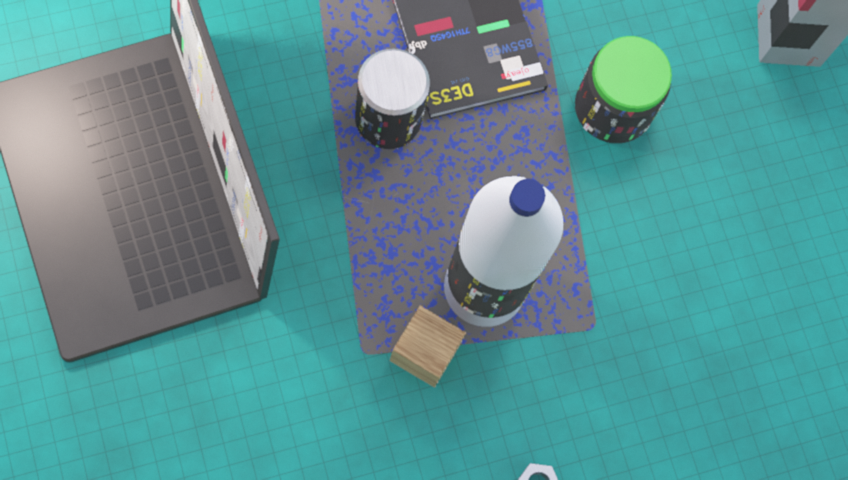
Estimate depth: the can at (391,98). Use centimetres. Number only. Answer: 146
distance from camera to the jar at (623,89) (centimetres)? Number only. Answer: 149
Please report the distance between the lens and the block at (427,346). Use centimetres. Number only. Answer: 144
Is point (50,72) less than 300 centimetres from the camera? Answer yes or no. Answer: Yes
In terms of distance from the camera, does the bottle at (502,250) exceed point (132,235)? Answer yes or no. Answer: No
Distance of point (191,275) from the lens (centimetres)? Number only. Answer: 149
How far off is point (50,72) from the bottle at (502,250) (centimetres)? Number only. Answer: 58
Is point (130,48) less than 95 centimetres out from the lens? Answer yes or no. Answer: No
